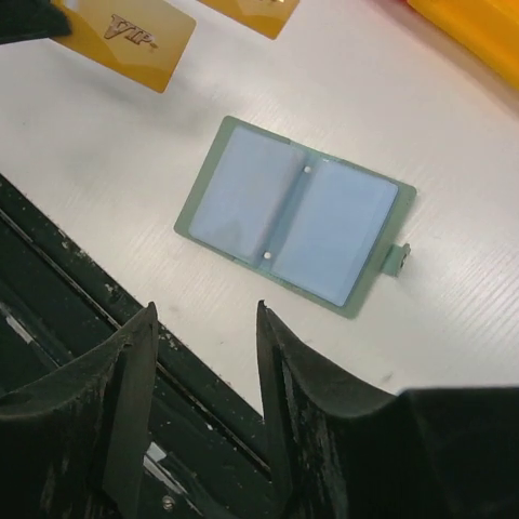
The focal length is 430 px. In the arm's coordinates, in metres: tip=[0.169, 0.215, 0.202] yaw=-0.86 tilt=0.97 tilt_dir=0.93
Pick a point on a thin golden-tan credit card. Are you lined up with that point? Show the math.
Thin golden-tan credit card: pixel (137, 38)
Spot straight below the gripper: (289, 301)
Gap right in the picture ~ -0.080 m
Gap up in the picture ~ 0.173 m
Picture right, in the arm's axes = (cos(yaw), sin(yaw)) = (cos(-0.86), sin(-0.86)) = (0.652, -0.758)
Picture up, in the arm's axes = (-sin(yaw), cos(yaw)) = (0.758, 0.652)
Move = gap right * picture right + gap up * picture up = -0.080 * (0.652, -0.758) + 0.173 * (0.758, 0.652) = (0.079, 0.173) m
Target = tip + move = (0.169, 0.215) + (0.079, 0.173) = (0.248, 0.388) m
Distance to move = sqrt(0.079**2 + 0.173**2) = 0.190 m
Lined up (within 0.02 m)? 0.190 >= 0.02, so no
